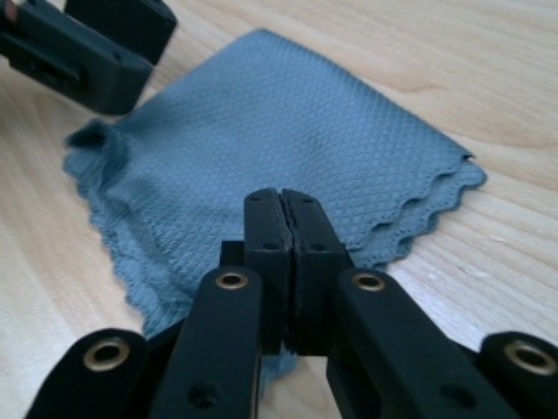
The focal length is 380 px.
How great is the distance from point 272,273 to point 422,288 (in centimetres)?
6.8

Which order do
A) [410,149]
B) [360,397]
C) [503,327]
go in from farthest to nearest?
[410,149] > [503,327] > [360,397]

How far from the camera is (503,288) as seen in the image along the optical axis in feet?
0.40

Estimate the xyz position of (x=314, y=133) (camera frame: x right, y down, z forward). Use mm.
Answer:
(13, -29, 146)

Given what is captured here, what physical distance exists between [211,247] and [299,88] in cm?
8.1

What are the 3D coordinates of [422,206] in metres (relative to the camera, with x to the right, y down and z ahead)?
(0.048, -0.001, 0.133)

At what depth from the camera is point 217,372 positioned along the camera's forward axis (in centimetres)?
4.8

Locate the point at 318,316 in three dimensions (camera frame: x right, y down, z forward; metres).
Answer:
(0.008, 0.021, 0.076)

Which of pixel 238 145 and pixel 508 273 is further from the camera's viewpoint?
pixel 238 145

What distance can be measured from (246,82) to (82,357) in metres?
0.14

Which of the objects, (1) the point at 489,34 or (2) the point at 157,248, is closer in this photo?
(2) the point at 157,248

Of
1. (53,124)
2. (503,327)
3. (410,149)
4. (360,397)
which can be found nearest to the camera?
(360,397)

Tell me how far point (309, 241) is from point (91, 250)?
98 millimetres

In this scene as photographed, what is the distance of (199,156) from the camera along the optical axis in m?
0.15

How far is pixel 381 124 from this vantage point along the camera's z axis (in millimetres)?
142

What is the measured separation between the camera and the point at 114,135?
0.16m

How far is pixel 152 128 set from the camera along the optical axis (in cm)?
16.2

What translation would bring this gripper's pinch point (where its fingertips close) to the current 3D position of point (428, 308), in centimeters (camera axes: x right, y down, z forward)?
(4.6, 2.4, 0.7)

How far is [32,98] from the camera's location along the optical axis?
0.19 m

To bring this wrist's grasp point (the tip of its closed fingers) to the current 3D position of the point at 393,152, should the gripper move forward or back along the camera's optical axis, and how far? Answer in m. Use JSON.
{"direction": "forward", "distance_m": 0.025}

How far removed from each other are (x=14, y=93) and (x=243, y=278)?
0.20 meters

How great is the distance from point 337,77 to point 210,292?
12.0cm

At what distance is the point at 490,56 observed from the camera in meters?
0.18

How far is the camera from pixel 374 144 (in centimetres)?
13.9

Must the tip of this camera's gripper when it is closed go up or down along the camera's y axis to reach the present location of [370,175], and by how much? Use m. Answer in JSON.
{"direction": "up", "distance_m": 0.018}

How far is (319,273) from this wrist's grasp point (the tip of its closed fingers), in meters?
0.04

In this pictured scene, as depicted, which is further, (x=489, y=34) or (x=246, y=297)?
(x=489, y=34)
